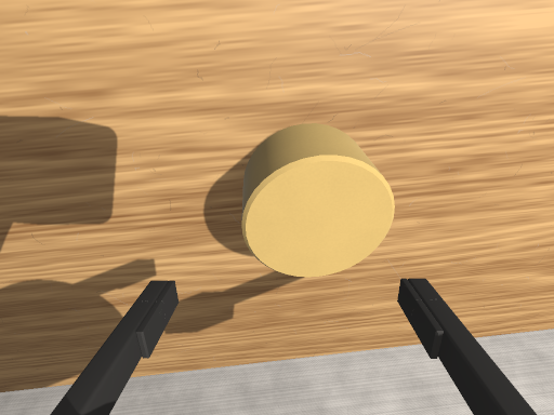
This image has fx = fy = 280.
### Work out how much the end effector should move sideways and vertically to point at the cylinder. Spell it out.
right: one centimetre, then up: four centimetres

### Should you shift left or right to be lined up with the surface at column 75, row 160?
left

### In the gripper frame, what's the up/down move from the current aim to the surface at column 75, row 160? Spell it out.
up: five centimetres

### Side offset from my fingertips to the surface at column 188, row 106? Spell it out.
left: four centimetres

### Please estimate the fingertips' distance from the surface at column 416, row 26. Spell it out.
ten centimetres

